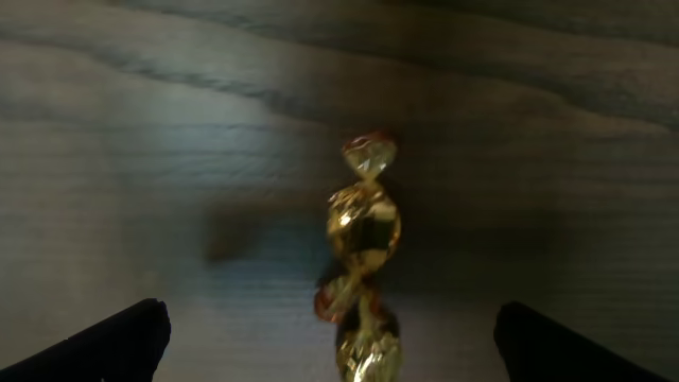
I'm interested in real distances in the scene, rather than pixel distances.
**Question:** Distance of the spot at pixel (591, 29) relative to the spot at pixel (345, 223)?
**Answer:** About 8.6 centimetres.

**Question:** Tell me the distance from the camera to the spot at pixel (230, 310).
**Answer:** About 11.8 centimetres.

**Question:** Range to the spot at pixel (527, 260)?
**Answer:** About 11.2 centimetres.

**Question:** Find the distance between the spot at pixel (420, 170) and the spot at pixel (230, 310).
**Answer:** About 7.8 centimetres.

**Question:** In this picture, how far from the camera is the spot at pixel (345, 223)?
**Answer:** About 10.0 centimetres.

